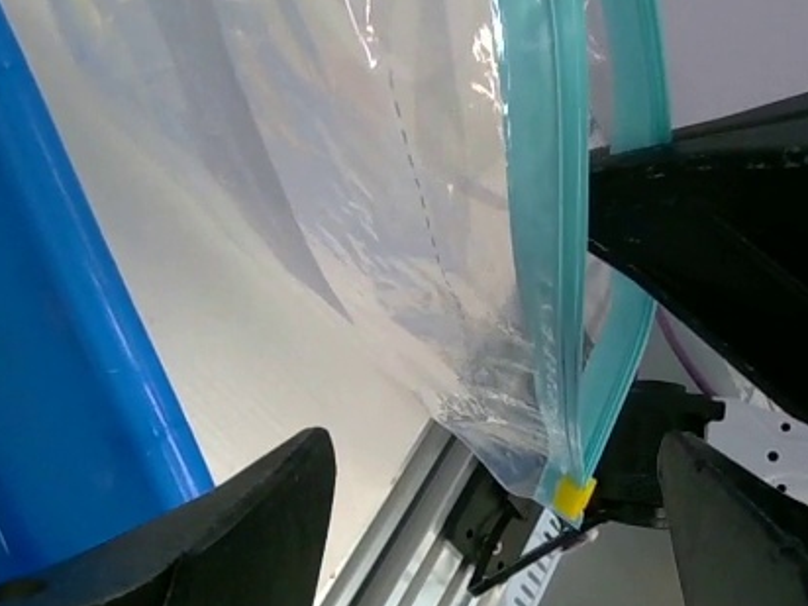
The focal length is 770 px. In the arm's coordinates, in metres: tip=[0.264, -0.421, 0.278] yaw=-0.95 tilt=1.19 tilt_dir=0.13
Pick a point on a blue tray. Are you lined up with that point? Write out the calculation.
Blue tray: at (79, 450)
Spot straight below the gripper: (167, 435)
Error right in the picture ≈ -0.013 m
Error up in the picture ≈ -0.006 m
Picture right, in the arm's axes = (cos(yaw), sin(yaw)) = (cos(-0.95), sin(-0.95)) = (0.582, -0.813)
Picture up, in the arm's axes = (-sin(yaw), cos(yaw)) = (0.813, 0.582)
Move = error right × picture right + error up × picture up = -0.013 × (0.582, -0.813) + (-0.006) × (0.813, 0.582) = (-0.012, 0.007) m
Goal = tip + move = (0.264, -0.421) + (-0.012, 0.007) = (0.252, -0.414) m
Length of the move = √((-0.012)² + 0.007²) = 0.014 m
Lined up (within 0.02 m)? 0.014 < 0.02, so yes
